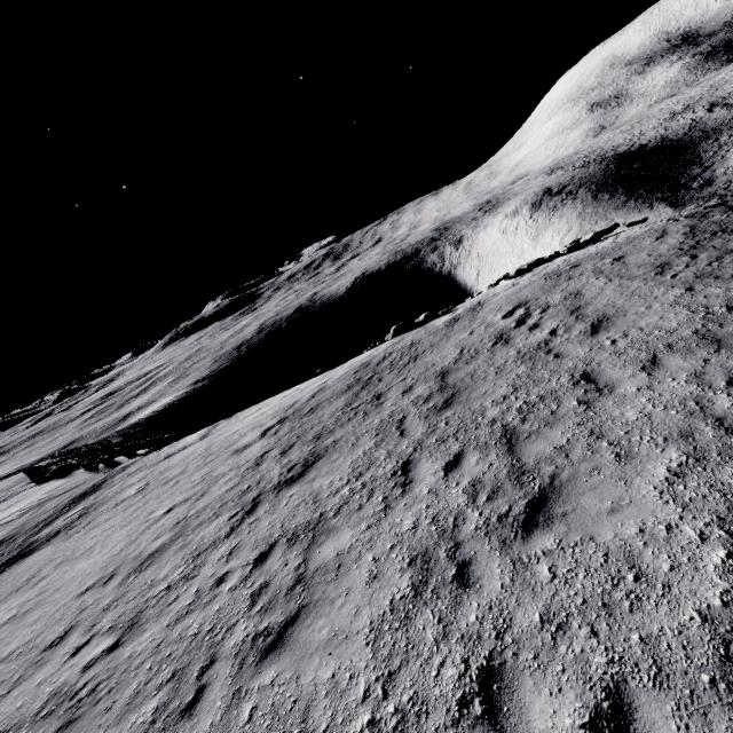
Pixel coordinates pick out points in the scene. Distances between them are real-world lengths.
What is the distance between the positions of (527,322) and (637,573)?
8.41 m

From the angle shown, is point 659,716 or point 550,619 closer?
point 659,716

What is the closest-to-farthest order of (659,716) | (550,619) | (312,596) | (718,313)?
(659,716) < (550,619) < (312,596) < (718,313)

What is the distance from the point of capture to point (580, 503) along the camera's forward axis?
5035 millimetres

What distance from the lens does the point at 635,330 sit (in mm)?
8164

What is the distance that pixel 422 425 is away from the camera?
345 inches

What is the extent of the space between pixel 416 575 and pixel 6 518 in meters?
27.5

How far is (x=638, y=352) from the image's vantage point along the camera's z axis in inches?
292

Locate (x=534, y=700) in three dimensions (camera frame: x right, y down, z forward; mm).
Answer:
(1581, 3146, 3453)

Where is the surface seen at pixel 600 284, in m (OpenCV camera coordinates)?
(7.21, -2.52, 11.29)

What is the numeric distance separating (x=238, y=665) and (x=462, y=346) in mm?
9767

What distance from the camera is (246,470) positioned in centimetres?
1123

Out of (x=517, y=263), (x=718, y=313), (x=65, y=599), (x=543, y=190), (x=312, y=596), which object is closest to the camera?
(x=312, y=596)

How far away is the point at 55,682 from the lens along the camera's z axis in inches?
266

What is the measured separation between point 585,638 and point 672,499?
207 cm

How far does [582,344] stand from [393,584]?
6.88 meters

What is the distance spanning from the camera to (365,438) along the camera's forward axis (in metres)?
9.51

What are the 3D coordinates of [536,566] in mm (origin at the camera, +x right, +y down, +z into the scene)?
(2112, 2482, 4551)

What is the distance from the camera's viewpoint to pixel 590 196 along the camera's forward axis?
2549 inches

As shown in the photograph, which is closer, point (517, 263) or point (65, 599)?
point (65, 599)

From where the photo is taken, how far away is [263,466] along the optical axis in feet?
35.7

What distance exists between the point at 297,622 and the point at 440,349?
919 cm
